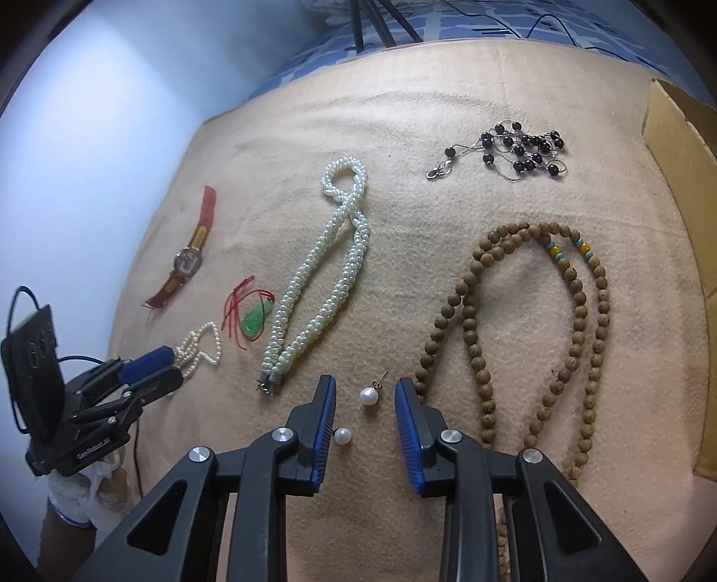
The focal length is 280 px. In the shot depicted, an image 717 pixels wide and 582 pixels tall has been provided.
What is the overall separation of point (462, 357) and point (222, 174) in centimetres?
35.3

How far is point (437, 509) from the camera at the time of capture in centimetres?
10.0

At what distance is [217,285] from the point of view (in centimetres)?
21.6

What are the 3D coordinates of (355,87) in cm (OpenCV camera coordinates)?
(-0.7, -26.3, 24.5)

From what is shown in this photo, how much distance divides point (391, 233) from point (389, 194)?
33mm

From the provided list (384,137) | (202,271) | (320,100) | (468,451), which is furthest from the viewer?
(320,100)

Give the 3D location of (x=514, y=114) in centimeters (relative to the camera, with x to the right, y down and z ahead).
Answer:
(12.0, -15.4, 14.9)

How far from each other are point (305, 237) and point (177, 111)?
526 mm

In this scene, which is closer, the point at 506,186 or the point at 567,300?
the point at 567,300

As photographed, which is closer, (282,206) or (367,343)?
(367,343)

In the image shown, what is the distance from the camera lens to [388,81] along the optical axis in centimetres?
22.5

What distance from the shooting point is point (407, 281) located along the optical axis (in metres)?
0.144

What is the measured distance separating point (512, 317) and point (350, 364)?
85mm

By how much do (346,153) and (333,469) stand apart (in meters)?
0.228

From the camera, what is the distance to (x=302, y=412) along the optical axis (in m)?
0.091

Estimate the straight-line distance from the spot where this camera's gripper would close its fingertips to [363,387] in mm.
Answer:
6

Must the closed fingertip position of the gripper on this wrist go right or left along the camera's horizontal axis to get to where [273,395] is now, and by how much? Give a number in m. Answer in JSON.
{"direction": "left", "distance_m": 0.054}

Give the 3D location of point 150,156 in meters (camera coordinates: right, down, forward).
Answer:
(-0.404, -0.298, 0.347)

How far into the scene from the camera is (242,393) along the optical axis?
16.8 centimetres

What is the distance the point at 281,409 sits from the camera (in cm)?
15.1

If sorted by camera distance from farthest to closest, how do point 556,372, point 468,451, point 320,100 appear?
point 320,100
point 556,372
point 468,451

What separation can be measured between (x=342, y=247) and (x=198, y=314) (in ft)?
0.488

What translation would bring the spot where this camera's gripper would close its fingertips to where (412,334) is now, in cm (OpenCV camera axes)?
(2.4, -2.5, 0.5)

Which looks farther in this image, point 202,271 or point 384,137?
point 202,271

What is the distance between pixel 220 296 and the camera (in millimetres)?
209

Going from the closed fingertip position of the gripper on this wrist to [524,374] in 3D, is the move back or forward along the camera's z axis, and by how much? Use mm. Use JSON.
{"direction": "back", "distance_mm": 23}

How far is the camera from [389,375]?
132 millimetres
